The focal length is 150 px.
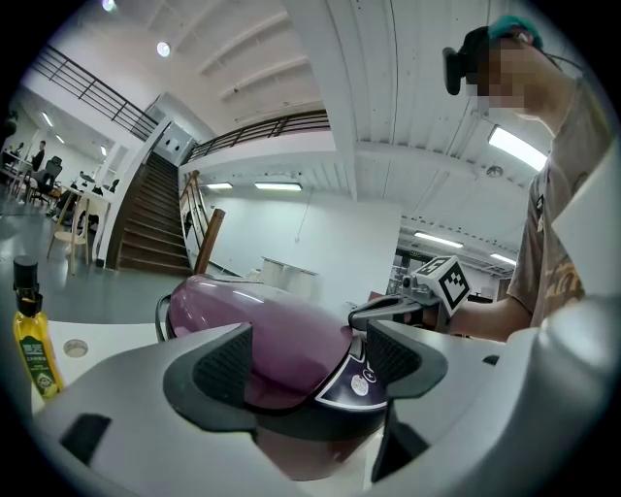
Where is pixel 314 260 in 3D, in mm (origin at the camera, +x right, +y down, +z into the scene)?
(101, 206, 2927)

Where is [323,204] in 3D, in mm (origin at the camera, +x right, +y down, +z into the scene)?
(301, -1009, 3115)

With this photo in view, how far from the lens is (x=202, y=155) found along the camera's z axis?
362.1cm

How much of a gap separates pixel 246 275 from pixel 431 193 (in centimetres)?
420.0

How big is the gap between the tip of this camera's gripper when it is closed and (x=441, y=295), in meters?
0.19

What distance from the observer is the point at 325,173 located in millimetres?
2622

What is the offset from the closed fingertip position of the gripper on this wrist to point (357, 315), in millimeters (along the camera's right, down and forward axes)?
(65, 47, 98)

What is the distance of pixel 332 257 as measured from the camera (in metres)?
2.83

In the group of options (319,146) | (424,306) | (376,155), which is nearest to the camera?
(424,306)

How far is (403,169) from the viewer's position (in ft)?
6.08

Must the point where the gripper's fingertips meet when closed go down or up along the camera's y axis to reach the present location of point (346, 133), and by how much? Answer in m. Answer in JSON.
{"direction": "up", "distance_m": 1.385}

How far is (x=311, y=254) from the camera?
9.747ft

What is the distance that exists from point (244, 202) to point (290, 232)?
190.4 centimetres

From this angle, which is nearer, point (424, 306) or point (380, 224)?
point (424, 306)

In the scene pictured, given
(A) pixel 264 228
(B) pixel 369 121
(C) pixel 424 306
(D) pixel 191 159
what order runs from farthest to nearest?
(D) pixel 191 159, (A) pixel 264 228, (B) pixel 369 121, (C) pixel 424 306

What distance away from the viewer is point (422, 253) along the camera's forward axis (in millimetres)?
4332

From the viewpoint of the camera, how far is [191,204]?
290.6cm

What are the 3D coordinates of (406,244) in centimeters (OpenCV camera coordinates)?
(290.0, -19.0, 396.6)

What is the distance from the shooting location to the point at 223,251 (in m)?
3.79

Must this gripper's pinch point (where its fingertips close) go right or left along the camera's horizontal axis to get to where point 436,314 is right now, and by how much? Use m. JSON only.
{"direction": "right", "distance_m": 0.180}

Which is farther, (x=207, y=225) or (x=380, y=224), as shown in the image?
(x=380, y=224)

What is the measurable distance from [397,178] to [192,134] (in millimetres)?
8304

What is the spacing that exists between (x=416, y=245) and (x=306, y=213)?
11.030ft

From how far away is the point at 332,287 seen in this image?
2.71 meters

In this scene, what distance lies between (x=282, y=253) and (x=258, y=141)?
2369 mm

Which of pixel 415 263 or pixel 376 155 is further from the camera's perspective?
pixel 415 263

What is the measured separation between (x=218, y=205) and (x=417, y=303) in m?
5.45
